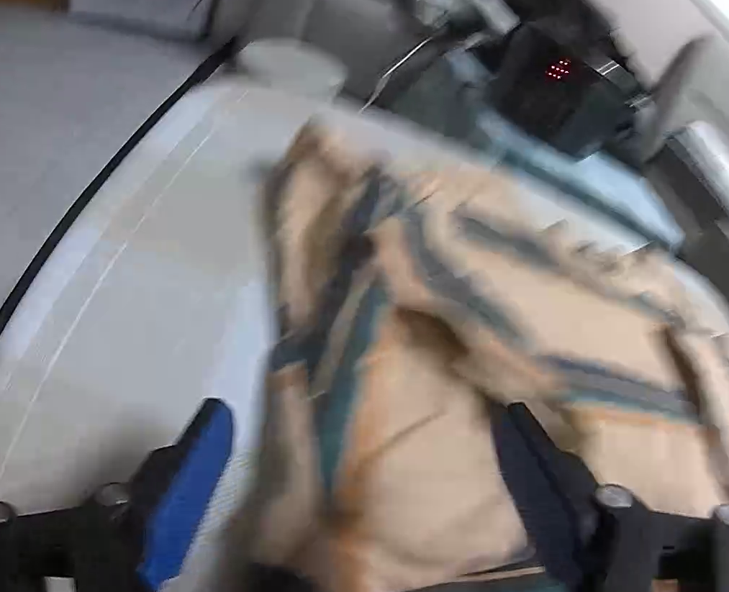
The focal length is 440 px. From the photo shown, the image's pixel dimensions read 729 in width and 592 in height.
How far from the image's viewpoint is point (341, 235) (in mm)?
251

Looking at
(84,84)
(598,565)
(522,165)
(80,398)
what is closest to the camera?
(598,565)

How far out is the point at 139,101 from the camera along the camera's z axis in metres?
1.19

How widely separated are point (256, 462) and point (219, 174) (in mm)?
185

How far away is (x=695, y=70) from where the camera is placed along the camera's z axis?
6.011ft

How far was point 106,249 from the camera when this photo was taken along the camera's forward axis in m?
0.20

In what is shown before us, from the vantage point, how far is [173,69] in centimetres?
139.1

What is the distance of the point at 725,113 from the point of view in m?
1.96

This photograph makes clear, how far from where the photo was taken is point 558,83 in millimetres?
854

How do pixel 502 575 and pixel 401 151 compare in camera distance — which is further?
pixel 401 151

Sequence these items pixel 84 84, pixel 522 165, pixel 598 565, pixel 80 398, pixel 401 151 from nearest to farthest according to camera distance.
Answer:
1. pixel 598 565
2. pixel 80 398
3. pixel 401 151
4. pixel 522 165
5. pixel 84 84

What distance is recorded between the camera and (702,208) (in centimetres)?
181.1

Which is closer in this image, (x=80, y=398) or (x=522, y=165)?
(x=80, y=398)

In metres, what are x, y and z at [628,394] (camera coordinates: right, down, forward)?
(0.206, 0.077, 0.295)

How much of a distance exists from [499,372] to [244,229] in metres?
0.17

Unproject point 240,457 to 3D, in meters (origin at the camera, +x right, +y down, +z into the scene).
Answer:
(-0.049, 0.064, 0.163)

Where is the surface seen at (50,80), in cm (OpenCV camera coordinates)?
(-109.1, -74.5, 111.3)

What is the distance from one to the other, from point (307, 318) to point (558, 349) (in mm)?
190

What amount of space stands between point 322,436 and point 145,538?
111 mm

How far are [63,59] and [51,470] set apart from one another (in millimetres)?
1789

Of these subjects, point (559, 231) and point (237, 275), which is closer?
point (237, 275)

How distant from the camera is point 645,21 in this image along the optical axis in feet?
5.83

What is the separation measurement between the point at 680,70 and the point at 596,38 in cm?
107.5
